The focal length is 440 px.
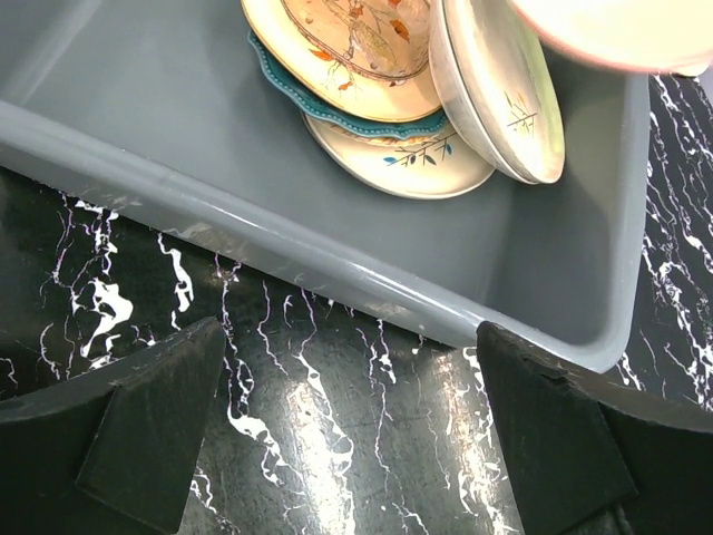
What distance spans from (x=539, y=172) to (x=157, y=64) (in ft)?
1.150

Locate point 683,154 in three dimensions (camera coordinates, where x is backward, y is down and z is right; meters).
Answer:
(-0.620, -0.169, 0.469)

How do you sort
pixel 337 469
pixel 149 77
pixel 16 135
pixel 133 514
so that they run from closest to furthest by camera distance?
pixel 133 514 < pixel 16 135 < pixel 337 469 < pixel 149 77

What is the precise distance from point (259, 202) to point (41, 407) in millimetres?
332

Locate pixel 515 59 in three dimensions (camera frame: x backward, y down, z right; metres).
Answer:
(-0.363, -0.178, 0.132)

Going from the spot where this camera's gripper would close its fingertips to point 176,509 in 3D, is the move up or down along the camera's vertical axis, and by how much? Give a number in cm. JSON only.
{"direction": "down", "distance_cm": 4.1}

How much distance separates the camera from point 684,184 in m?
0.602

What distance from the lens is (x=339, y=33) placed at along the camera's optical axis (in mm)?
364

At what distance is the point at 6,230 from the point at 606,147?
0.481 m

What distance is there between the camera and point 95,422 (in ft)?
0.240

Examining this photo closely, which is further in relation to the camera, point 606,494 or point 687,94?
point 687,94

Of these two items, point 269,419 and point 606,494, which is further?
point 269,419

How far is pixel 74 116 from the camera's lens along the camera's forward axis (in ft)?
1.171

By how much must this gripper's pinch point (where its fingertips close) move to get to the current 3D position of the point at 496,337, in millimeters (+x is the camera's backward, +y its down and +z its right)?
(19, 0, 43)

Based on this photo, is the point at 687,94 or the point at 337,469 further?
the point at 687,94

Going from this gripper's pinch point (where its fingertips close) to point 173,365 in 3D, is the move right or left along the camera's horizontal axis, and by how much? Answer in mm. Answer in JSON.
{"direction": "left", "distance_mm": 43}

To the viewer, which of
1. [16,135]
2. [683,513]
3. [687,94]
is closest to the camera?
[683,513]

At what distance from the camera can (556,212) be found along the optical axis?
39.4cm

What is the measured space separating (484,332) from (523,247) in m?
0.306

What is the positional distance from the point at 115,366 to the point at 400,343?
0.321 metres

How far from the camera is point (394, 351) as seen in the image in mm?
394

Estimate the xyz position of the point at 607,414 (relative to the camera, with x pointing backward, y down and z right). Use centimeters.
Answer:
(-7.4, 2.5, 4.3)

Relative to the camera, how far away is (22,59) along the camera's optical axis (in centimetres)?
35.6

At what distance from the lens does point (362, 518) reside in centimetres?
34.6

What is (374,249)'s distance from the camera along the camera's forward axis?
40.9 cm

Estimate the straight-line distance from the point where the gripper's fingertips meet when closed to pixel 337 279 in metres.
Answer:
0.099
